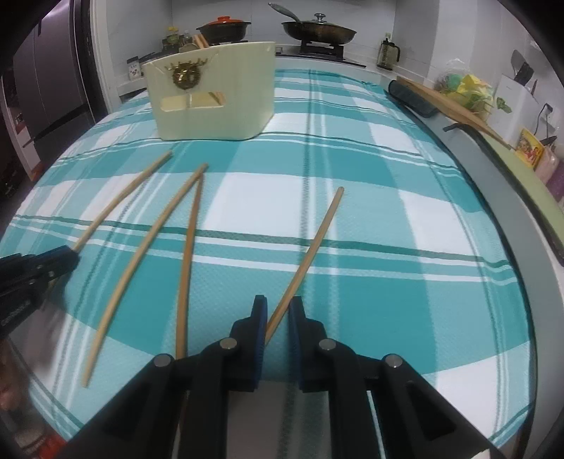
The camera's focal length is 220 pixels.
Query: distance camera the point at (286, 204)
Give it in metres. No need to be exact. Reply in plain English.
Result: From the viewpoint of this photo, the point at (286, 204) is 0.18 metres away.
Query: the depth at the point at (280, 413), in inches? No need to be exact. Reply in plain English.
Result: The estimated depth of the point at (280, 413) from the camera is 3 inches.
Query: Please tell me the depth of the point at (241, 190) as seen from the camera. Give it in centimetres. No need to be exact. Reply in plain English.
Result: From the viewpoint of this photo, the point at (241, 190) is 19 centimetres away.
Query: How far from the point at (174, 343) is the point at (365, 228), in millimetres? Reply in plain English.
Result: The point at (365, 228) and the point at (174, 343) sit about 159 millimetres from each other.
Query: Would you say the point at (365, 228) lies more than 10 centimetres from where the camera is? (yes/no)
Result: yes
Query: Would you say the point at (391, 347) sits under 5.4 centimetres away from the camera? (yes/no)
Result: no
